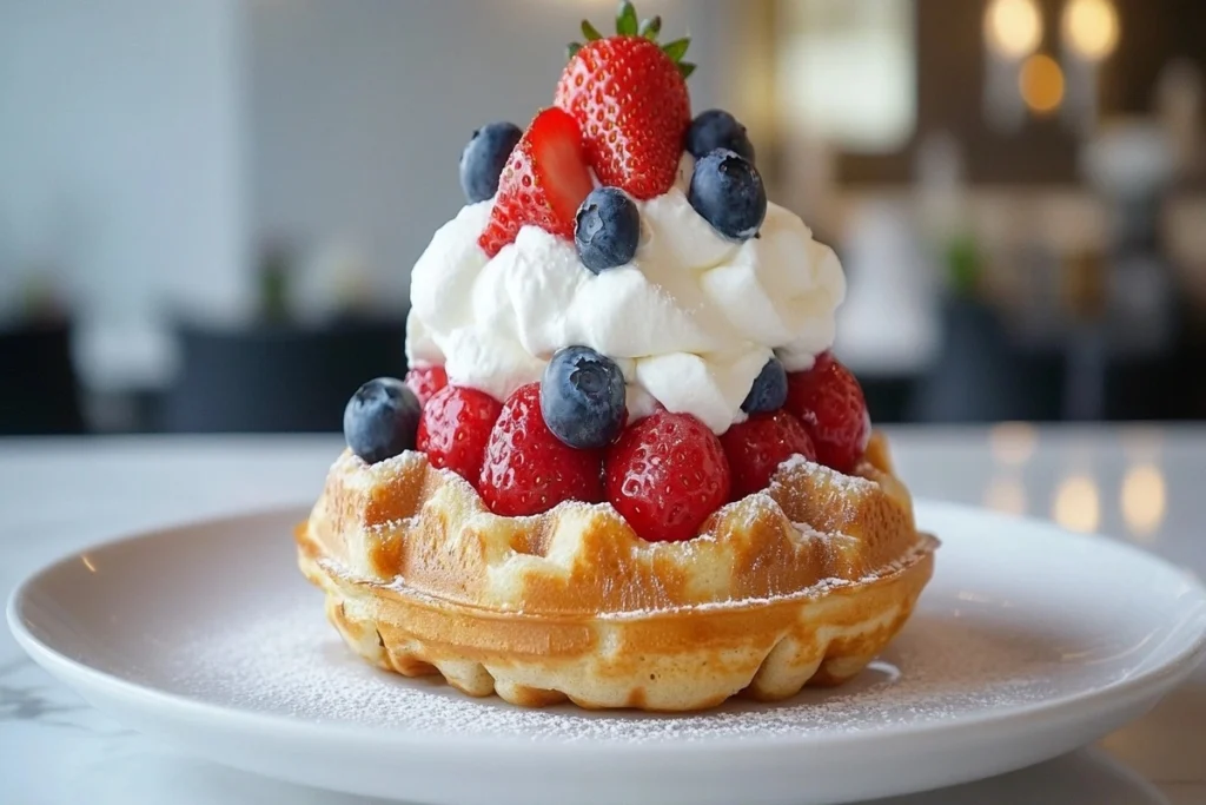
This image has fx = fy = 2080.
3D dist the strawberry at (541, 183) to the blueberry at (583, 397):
45 mm
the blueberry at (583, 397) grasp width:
15 mm
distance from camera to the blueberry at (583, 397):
366 mm
